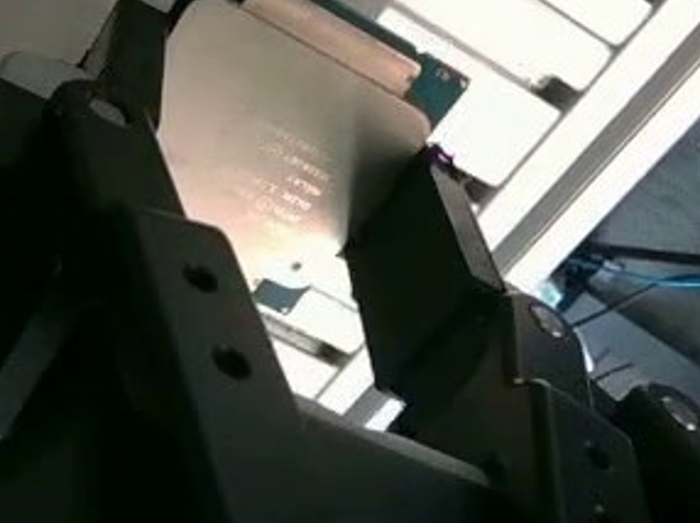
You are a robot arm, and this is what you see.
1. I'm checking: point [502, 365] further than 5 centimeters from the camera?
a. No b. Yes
b. Yes
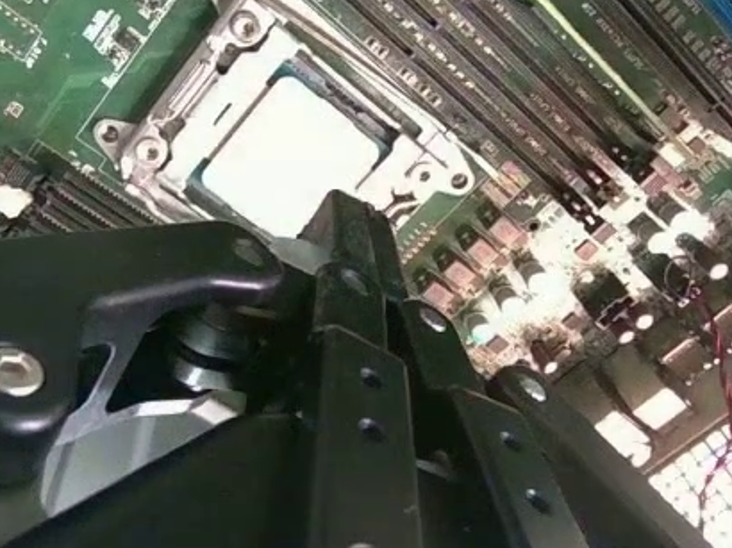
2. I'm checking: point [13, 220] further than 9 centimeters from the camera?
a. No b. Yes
b. Yes
